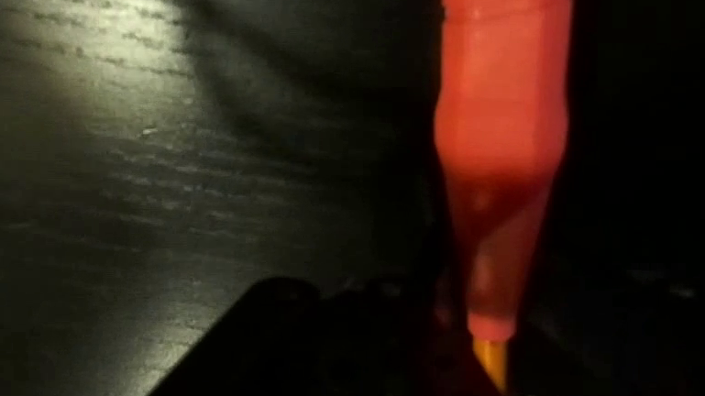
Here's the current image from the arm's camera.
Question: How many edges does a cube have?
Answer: Twelve edges

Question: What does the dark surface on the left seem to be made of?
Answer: It looks like dark wood, or something with a wood-like grain.

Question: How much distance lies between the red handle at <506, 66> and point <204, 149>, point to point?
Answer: It comes to 8.3 centimeters.

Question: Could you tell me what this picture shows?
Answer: A dim close-up shows a reddish, tapering object with a yellow-orange tip beside a dark, grained surface, with a black shape at the bottom.

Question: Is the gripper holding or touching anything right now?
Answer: It's too dark to be sure whether the gripper is touching anything.

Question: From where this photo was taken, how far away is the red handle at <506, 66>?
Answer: The depth is 12.6 centimeters.

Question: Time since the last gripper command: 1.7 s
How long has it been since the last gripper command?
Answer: It has been 1.7 seconds since the last gripper command.

